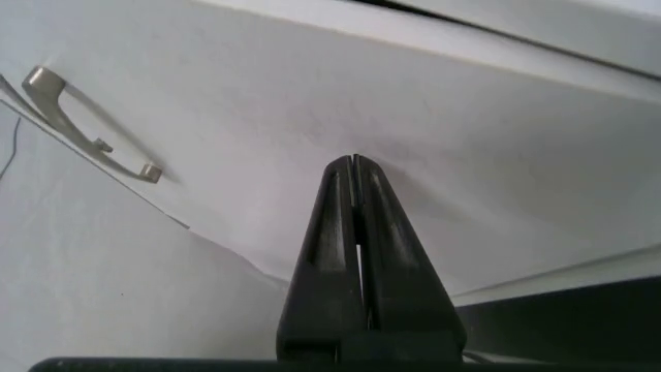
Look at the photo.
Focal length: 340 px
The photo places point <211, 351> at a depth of 87.7 centimetres.
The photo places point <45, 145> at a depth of 108.4 centimetres.
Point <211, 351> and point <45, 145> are 85.3 centimetres apart.
